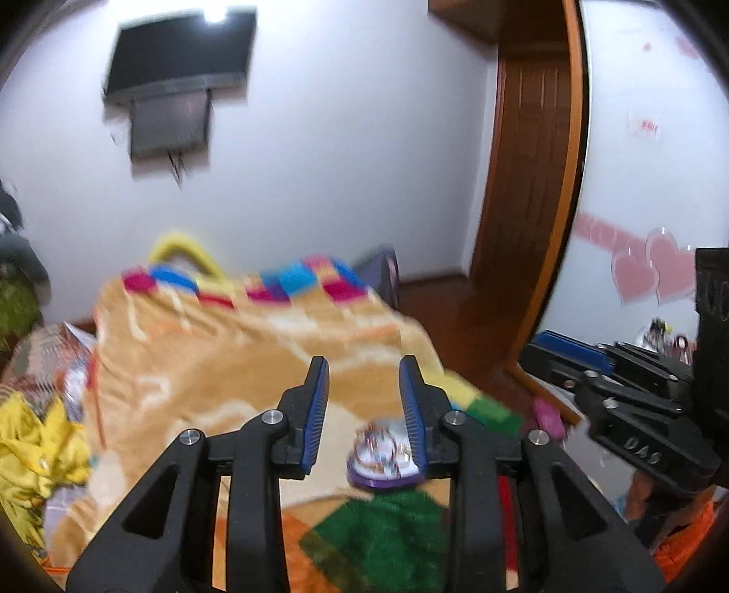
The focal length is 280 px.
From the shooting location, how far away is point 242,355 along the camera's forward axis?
40.1cm

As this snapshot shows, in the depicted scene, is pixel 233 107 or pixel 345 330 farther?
pixel 233 107

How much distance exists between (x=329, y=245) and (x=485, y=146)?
143.4 cm

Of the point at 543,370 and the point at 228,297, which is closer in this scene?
the point at 543,370

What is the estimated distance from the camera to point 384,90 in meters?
1.303

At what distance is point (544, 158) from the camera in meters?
1.411

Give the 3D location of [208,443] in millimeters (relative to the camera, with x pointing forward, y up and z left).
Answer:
(67, -46, 48)

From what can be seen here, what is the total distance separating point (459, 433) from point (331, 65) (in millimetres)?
1630

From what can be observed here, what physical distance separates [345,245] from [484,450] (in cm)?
164.5

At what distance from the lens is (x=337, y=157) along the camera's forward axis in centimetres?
138.7

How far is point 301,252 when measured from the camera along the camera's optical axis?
1.550 m

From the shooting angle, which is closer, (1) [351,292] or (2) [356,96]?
(1) [351,292]

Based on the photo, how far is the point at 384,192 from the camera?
64.12 inches

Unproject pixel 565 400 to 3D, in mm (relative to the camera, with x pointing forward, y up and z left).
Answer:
(972, -483, -913)

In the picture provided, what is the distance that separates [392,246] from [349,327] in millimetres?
1261

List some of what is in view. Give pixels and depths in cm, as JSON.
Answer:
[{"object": "bed blanket", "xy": [219, 365], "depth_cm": 37.5}, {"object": "jewelry", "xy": [381, 445], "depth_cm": 30.2}]

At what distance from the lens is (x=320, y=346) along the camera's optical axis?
48.5 cm

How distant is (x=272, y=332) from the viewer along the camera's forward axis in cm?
60.3
